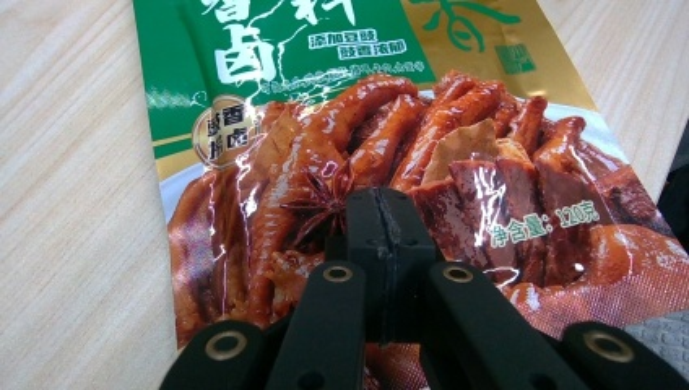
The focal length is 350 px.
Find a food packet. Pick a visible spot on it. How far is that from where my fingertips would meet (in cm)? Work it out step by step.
Where the fingertips would meet: at (374, 218), depth ≈ 11.4 cm
Food packet: at (322, 98), depth ≈ 12.6 cm
Ahead = object depth - fingertip depth = 12.6 - 11.4 = 1.2 cm
Right of the fingertips ≈ -1.7 cm
Down from the fingertips ≈ -4.2 cm
Straight-line distance = sqrt(ahead^2 + right^2 + down^2) = sqrt(1.2^2 + (-1.7)^2 + (-4.2)^2) = 4.7 cm
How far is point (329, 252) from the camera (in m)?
0.086
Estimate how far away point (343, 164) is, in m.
0.119
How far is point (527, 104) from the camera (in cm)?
13.2
